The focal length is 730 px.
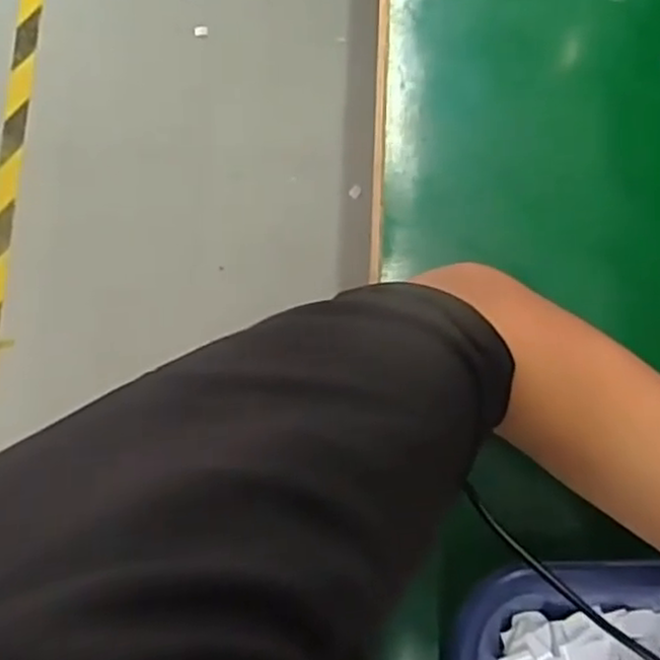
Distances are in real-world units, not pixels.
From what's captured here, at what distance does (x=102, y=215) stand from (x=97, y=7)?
13.83 inches

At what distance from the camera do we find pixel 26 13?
1209mm

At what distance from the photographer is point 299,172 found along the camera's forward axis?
1152 mm

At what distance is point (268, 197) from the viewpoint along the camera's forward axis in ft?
3.813

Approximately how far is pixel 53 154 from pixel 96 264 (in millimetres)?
183

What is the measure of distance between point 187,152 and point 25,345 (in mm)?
370

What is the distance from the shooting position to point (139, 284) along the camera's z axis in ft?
3.885

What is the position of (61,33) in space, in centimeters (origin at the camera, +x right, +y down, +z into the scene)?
(-43.1, -49.0, 120.9)

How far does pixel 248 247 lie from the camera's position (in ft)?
3.828

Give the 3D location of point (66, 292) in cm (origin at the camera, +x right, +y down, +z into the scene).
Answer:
(-39.0, -6.8, 117.9)

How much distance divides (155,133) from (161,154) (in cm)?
3.6

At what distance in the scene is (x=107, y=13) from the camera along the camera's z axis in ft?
3.953

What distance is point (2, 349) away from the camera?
1.171 m

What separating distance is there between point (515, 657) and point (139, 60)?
3.592ft

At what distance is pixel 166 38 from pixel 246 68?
0.472 ft

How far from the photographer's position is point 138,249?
46.69 inches

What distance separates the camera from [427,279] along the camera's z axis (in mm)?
314

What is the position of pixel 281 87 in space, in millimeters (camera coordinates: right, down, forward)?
(-76, -398, 1164)
